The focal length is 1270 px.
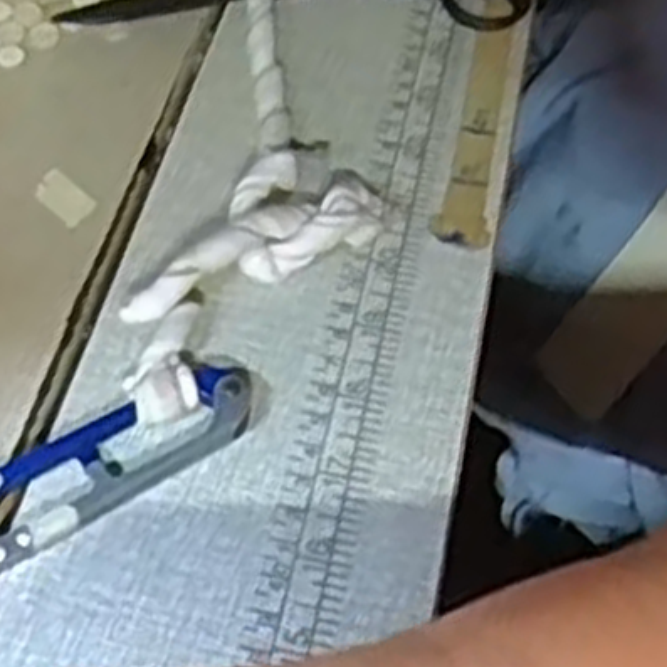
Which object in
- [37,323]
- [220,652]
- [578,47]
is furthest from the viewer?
[578,47]

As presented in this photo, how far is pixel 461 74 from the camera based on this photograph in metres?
0.446

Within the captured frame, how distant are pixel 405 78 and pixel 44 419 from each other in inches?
6.94

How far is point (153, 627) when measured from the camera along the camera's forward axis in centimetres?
32.7

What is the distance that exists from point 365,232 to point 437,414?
0.066 meters

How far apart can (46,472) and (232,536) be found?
54 millimetres

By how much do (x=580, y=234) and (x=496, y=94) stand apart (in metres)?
0.180

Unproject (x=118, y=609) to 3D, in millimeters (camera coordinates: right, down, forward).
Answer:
(-54, 69, 330)

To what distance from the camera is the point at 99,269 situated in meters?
0.395

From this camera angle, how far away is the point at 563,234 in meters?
0.610

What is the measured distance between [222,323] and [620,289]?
0.270 meters

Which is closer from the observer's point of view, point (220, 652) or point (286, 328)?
point (220, 652)

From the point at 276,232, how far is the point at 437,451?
0.082 metres

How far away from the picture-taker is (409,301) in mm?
388

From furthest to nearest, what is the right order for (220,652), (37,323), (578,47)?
(578,47) > (37,323) > (220,652)

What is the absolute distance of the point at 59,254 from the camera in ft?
1.296

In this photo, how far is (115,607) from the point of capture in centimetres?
33.0

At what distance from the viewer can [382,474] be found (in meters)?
0.354

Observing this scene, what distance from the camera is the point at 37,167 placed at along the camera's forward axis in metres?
0.415

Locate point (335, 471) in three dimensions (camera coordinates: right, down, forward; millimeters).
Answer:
(1, 37, 354)

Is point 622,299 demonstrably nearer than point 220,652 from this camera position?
No

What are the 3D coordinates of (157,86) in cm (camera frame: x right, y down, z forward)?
(-6.1, -8.6, 43.8)
